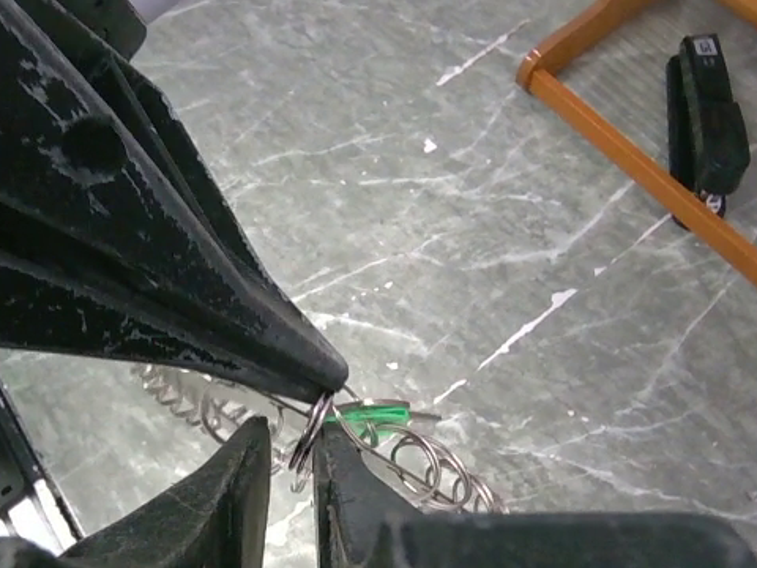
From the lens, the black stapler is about seventeen inches away.
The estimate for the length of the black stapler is five inches.
